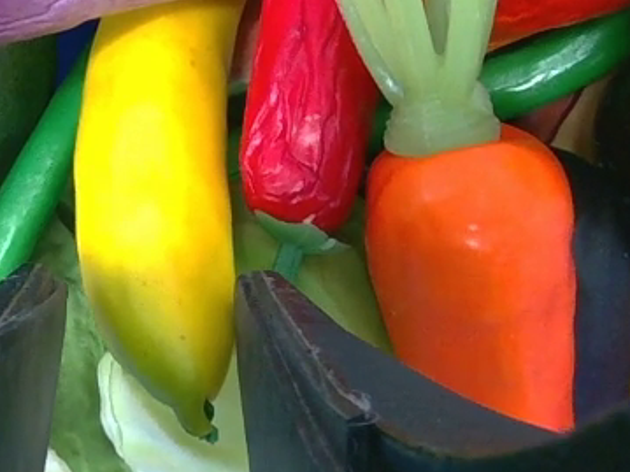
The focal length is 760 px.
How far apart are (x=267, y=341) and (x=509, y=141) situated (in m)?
0.070

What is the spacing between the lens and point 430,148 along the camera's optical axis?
155 millimetres

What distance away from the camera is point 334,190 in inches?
6.47

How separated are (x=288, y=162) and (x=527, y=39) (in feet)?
0.249

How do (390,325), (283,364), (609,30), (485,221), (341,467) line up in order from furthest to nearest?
1. (609,30)
2. (390,325)
3. (485,221)
4. (283,364)
5. (341,467)

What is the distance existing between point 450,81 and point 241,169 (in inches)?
1.85

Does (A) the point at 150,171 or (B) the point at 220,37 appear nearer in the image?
(A) the point at 150,171

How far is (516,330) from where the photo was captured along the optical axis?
0.161 metres

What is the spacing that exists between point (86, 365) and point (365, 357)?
0.445 feet

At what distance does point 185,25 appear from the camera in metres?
0.175

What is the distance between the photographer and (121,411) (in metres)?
0.180

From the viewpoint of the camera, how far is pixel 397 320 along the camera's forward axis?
0.168 meters

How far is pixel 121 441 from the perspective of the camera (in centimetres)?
18.5

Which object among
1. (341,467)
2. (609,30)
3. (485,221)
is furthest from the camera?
(609,30)

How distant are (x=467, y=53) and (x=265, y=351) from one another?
0.070 metres

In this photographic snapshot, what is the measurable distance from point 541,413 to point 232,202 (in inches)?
3.09

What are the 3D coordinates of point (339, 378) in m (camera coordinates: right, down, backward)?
(0.002, 0.017, -0.092)

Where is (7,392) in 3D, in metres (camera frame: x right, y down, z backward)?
(-0.045, 0.023, -0.106)

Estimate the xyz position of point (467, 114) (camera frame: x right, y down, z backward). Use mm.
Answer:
(29, -24, -155)

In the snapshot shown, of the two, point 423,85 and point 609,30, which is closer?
point 423,85

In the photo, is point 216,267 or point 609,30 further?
point 609,30

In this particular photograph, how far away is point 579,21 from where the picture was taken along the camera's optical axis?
17.8 cm

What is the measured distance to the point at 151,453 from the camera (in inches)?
6.97
